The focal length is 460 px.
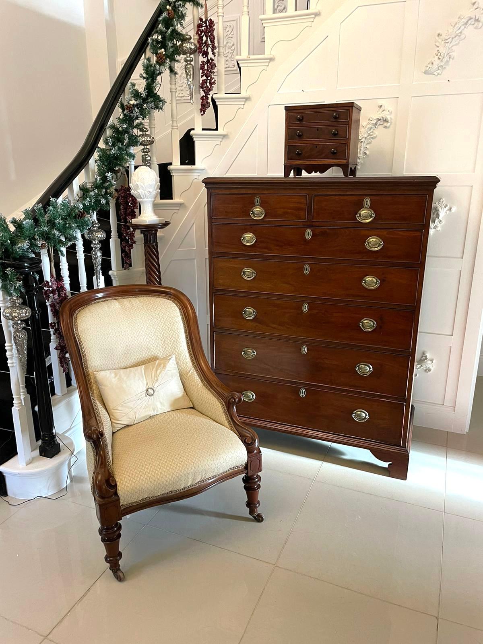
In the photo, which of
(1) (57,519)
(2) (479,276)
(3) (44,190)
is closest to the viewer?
(1) (57,519)

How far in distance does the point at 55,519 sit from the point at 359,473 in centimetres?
152

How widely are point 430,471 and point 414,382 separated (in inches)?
23.3

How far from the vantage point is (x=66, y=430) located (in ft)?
8.32

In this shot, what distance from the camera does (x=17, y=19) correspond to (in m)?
3.31

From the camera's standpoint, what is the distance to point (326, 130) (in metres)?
2.29

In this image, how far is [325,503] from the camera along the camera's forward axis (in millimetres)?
2203

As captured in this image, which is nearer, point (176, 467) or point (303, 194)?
point (176, 467)

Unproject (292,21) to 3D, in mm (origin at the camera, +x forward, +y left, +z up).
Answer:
(2570, -287, 1677)

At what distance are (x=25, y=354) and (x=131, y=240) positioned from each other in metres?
1.03

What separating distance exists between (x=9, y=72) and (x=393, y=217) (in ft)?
9.72

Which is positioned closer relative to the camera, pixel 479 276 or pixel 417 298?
pixel 417 298

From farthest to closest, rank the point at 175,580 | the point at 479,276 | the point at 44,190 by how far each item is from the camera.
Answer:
the point at 44,190, the point at 479,276, the point at 175,580

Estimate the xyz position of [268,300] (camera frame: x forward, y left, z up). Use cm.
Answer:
(243, -14, 12)

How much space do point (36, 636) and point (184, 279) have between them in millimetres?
2132

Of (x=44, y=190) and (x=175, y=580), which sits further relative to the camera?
(x=44, y=190)

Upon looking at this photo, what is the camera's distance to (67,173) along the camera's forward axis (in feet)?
7.66

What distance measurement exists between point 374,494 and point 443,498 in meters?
0.33

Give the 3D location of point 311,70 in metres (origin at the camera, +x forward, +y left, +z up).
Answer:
(2.62, -0.40, 1.43)

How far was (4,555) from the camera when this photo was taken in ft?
6.23

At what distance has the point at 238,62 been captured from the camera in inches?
108

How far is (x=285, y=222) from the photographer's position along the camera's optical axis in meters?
2.29

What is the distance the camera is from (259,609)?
5.41 feet
